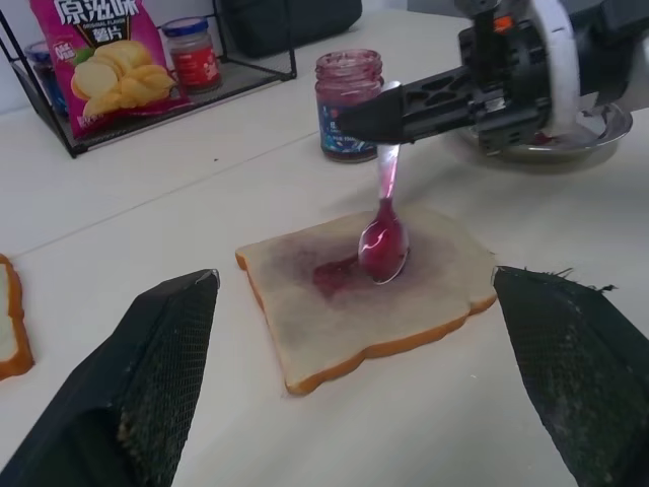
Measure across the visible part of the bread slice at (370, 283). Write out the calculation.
Real size ~ 12.6 cm
Opposite edges: (268, 323), (478, 243)
Size in the image = sqrt((478 - 268)**2 + (323 - 243)**2) = 225 px
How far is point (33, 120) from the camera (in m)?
0.510
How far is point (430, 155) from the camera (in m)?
0.341
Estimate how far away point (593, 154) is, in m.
0.316
